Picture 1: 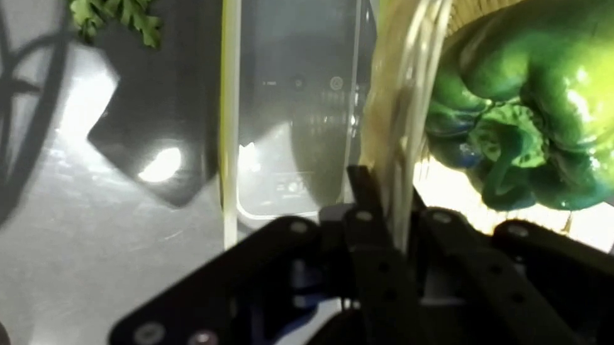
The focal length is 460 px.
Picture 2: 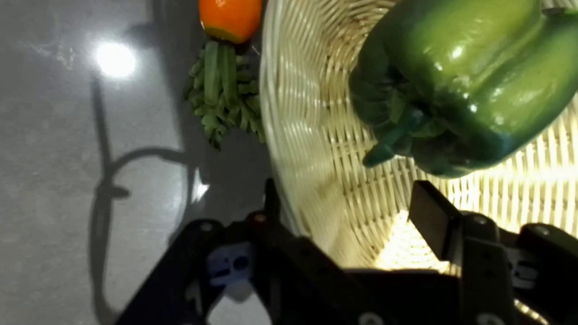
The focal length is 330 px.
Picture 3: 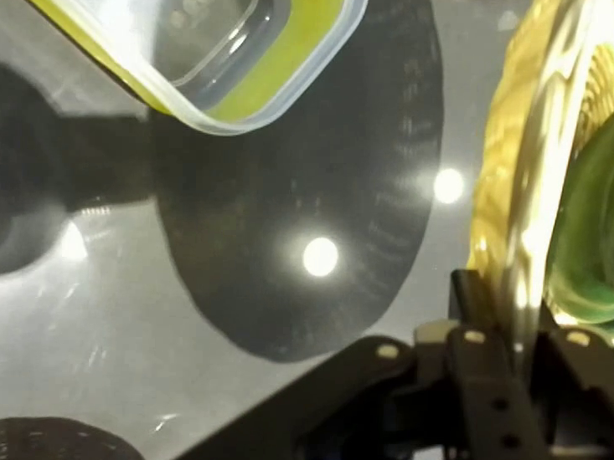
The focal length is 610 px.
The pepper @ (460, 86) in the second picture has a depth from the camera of 12 cm.
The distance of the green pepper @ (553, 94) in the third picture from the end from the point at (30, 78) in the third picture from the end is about 26 cm.
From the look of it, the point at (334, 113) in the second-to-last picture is 21 cm from the camera.
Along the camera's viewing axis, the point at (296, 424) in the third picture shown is 10 cm out.
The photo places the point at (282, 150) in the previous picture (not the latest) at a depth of 15 cm.
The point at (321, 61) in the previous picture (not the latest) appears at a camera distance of 20 cm.
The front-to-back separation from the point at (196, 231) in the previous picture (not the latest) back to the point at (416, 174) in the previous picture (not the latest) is 11 cm.
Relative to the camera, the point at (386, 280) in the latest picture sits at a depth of 40 cm.
